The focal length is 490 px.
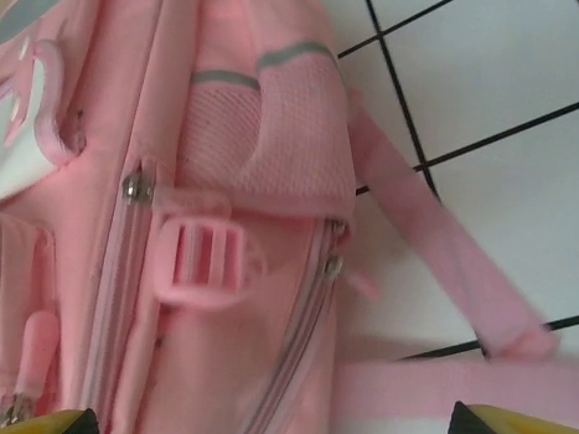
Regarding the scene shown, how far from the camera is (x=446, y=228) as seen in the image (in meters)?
0.260

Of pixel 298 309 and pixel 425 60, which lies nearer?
pixel 298 309

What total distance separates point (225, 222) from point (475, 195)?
0.148 meters

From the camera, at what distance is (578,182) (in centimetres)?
24.0

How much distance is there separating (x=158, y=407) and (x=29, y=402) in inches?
1.83

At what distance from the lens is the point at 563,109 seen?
256mm

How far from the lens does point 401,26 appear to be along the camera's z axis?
1.059ft

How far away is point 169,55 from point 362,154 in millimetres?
133

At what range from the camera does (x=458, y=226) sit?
257 mm

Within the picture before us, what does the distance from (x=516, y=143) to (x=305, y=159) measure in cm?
12.7

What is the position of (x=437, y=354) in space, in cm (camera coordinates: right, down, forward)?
(7.2, 6.7, 23.9)

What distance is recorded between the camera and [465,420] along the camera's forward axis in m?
0.084

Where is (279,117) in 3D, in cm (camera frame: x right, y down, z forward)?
(-0.4, -4.1, 20.8)

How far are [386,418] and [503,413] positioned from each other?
16.9cm

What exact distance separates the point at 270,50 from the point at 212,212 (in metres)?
0.093

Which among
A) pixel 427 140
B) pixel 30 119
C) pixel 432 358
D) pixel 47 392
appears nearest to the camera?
pixel 47 392

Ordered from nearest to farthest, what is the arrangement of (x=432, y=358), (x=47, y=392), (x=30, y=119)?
(x=47, y=392)
(x=30, y=119)
(x=432, y=358)

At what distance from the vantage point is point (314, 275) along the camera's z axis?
187 mm

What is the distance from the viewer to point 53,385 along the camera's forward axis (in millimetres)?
164

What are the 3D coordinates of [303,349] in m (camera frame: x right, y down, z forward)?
(0.005, 0.049, 0.180)

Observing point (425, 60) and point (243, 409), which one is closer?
point (243, 409)

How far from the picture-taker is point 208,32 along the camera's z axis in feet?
0.763

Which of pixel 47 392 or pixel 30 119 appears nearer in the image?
pixel 47 392
